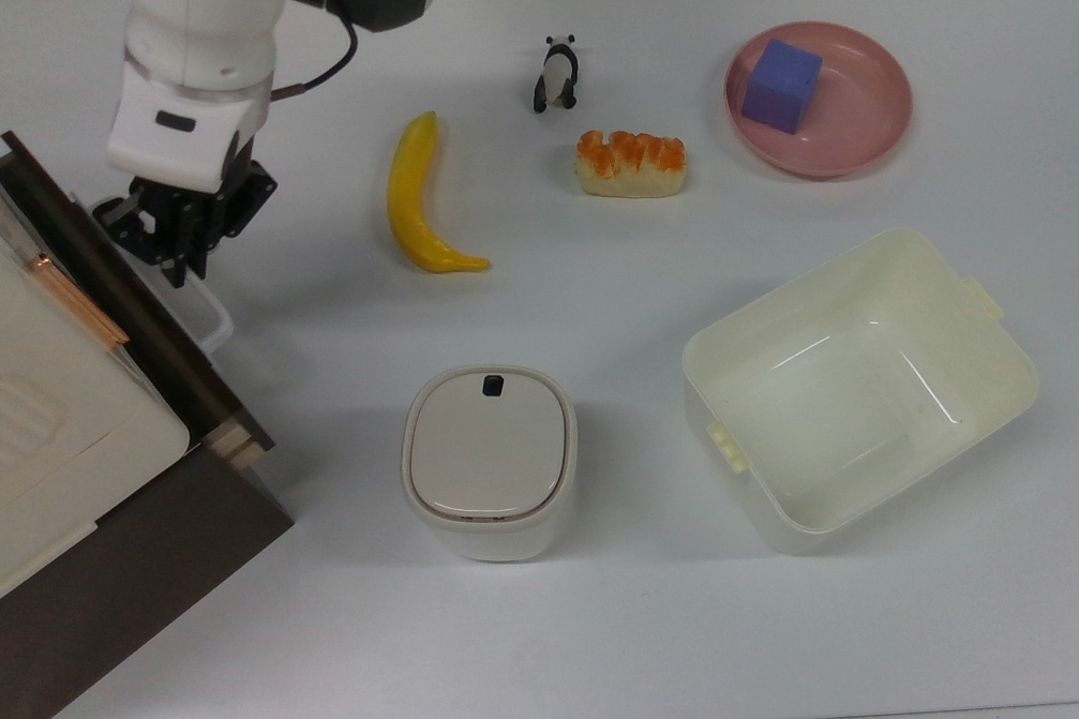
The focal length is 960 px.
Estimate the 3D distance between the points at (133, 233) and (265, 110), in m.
0.139
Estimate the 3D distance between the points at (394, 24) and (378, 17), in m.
0.017
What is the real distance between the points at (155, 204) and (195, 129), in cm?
11.3
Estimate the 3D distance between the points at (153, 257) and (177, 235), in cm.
2.8
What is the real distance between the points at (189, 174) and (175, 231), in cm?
14.4
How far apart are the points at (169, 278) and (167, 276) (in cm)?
0.2
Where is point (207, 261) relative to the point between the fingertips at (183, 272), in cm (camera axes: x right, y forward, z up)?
1.9, -0.1, 0.8
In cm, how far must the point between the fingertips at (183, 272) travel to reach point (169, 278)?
2.1
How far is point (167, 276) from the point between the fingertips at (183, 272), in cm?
2.3
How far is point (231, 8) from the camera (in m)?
0.532
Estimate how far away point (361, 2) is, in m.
0.618
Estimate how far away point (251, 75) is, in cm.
58.3
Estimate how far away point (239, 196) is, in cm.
73.5
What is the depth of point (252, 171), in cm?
72.0
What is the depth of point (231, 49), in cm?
55.9
